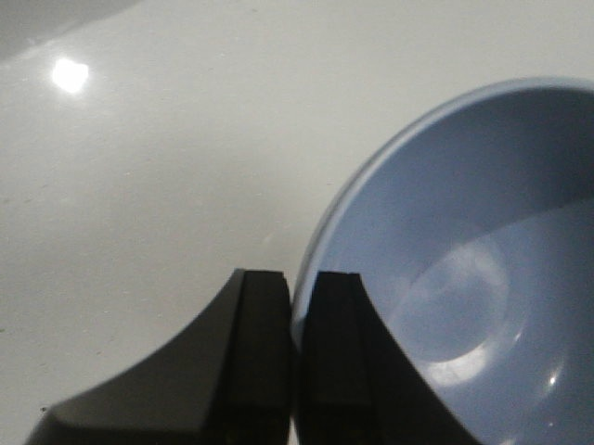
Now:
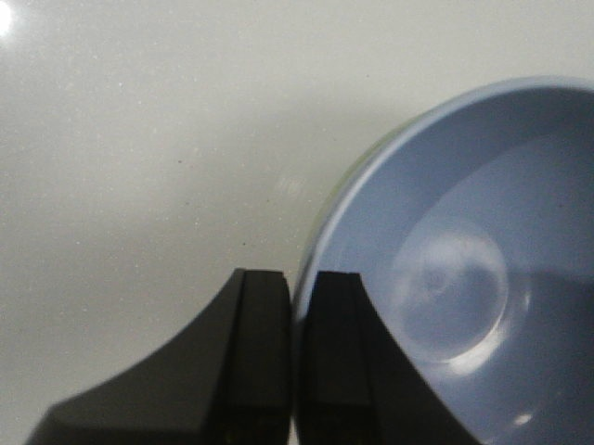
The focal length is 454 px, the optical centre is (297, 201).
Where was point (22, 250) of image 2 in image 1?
[230, 218]
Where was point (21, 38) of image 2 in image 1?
[260, 102]
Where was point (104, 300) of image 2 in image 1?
[269, 258]
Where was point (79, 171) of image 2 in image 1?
[273, 179]
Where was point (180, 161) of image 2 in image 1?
[330, 185]
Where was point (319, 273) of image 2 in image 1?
on the gripper
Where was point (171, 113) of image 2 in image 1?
[331, 157]
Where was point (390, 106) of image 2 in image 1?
hidden
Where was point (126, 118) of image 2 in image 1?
[306, 155]
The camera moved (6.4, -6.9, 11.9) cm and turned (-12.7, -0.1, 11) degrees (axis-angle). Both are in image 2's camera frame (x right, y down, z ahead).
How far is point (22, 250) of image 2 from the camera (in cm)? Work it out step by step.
Match in image 1: (230, 218)
Lens distortion: small
Without the rotation = (230, 218) rotated by (12.7, 0.1, -11) degrees = (225, 130)
Parallax in x = 225 - 22 = 203 px
Pixels from centre = 225 - 297 = -72 px
Depth = (focal length * move right - pixels from centre * move ahead) / parallax = (454 * 6.4 - (-72) * 11.9) / 203 = (2905.6 - (-856.8)) / 203 = 3762.4 / 203 = 18.5 cm
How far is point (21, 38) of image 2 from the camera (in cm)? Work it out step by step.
Match in image 1: (260, 102)
Lens distortion: small
Without the rotation = (260, 102) rotated by (12.7, 0.1, -11) degrees = (228, 0)
Parallax in x = 228 - 21 = 207 px
Pixels from centre = 228 - 297 = -69 px
Depth = (focal length * move right - pixels from centre * move ahead) / parallax = (454 * 6.4 - (-69) * 11.9) / 207 = (2905.6 - (-821.1)) / 207 = 3726.7 / 207 = 18.0 cm
